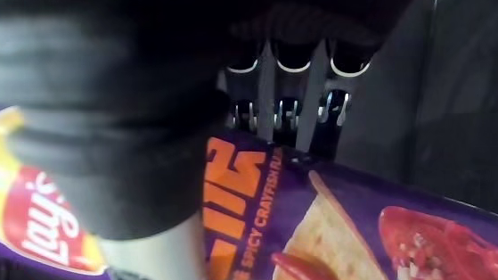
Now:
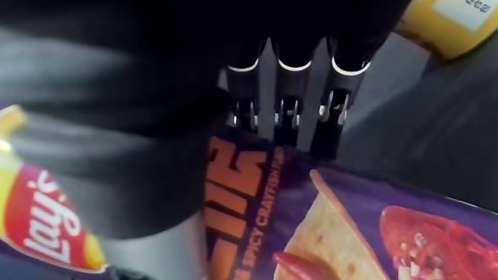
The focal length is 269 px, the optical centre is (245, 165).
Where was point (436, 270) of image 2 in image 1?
moved
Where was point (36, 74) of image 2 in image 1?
on the gripper
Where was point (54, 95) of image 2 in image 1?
on the gripper
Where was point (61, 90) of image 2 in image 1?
on the gripper
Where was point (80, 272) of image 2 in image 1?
on the gripper
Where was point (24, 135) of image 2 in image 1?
on the gripper
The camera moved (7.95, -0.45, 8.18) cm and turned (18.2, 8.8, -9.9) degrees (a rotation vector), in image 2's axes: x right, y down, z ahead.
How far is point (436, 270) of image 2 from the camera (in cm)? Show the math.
Same point in image 1: it moved, so can't triangulate
Depth by eye ≈ 8.6 cm
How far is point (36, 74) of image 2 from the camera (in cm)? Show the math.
Same point in image 1: it moves with the camera, so can't triangulate
Depth by eye ≈ 4.2 cm
